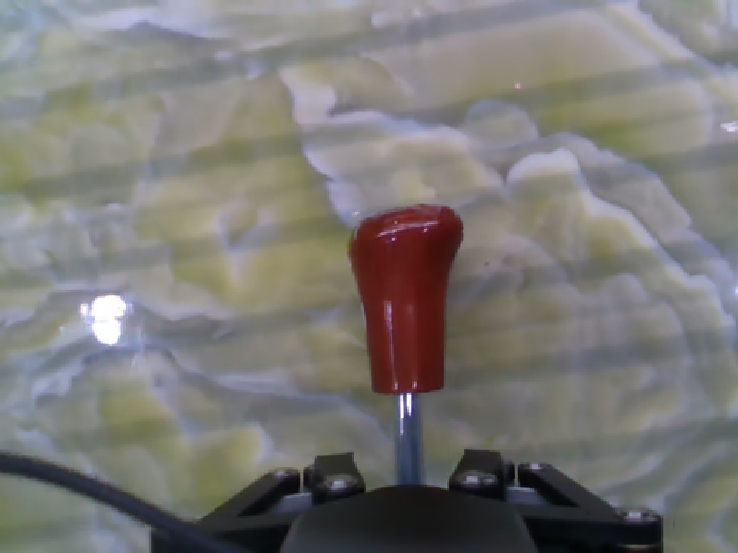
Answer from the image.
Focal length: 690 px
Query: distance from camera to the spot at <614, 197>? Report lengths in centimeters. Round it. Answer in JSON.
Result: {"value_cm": 30}
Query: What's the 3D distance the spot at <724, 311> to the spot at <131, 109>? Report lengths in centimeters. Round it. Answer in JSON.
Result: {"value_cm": 28}
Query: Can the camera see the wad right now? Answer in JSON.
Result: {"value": false}
